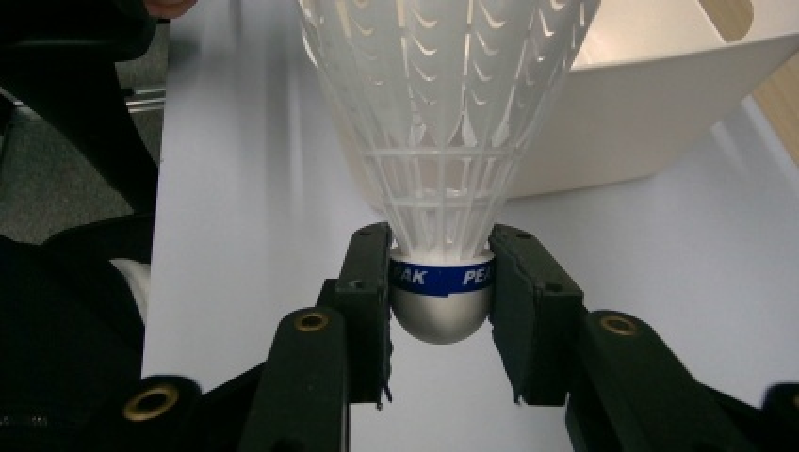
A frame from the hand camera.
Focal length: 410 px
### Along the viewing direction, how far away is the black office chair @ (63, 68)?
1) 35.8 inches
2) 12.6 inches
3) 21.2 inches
2

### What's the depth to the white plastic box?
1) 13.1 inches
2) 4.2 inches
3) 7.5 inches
3

